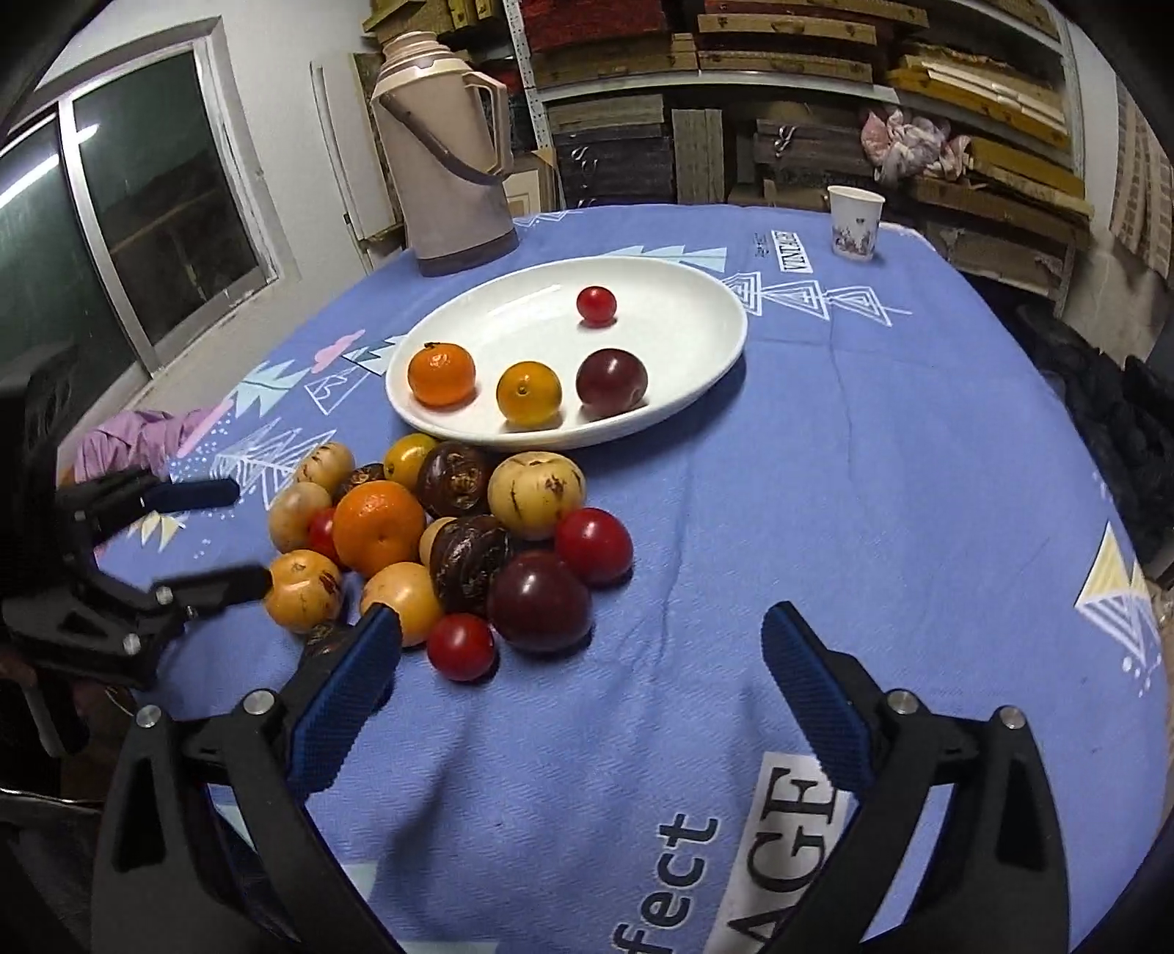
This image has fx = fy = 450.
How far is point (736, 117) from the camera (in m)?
1.005
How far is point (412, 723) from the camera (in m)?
0.155
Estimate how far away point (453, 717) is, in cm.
15.6
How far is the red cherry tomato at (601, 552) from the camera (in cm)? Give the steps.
Physical span ~ 3.4 cm
Opposite edges: (568, 514), (622, 576)
Span in the image = sqrt((622 - 568)**2 + (576 - 514)**2) = 82 px
Distance = focal length * physical span / span in the image = 450 * 3.4 / 82 = 18.7 cm
